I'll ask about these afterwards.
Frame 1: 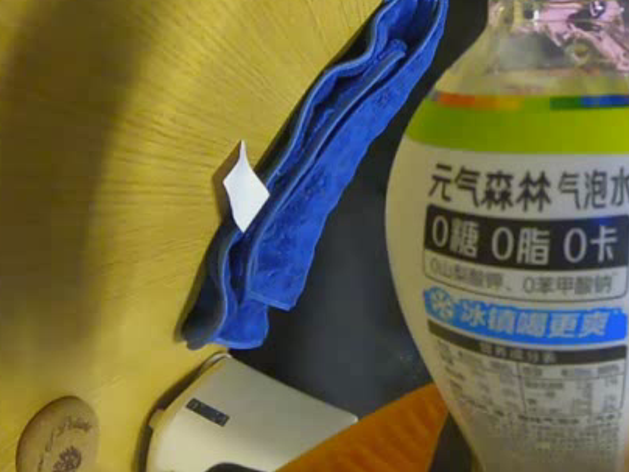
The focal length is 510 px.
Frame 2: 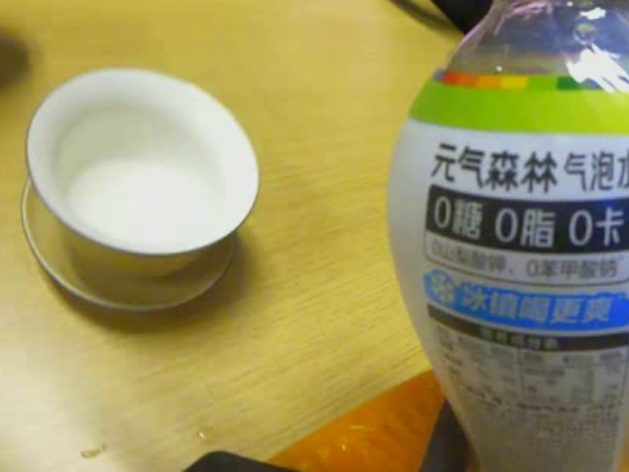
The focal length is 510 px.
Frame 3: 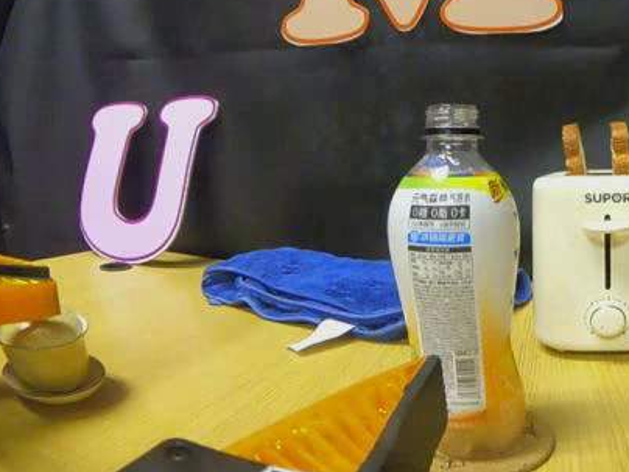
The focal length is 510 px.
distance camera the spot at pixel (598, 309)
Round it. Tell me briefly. 33 cm, roughly.
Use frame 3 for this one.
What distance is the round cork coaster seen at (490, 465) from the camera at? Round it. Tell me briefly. About 25 cm.
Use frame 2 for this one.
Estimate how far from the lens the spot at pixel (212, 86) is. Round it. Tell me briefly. Looks like 33 cm.
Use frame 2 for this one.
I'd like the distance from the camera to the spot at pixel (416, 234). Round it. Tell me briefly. Somewhere near 7 cm.
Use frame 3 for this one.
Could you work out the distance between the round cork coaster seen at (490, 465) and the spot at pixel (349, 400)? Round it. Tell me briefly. About 16 cm apart.
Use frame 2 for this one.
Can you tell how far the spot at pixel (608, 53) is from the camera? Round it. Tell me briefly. Somewhere near 5 cm.
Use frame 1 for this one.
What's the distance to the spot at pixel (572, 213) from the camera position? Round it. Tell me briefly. Around 5 cm.
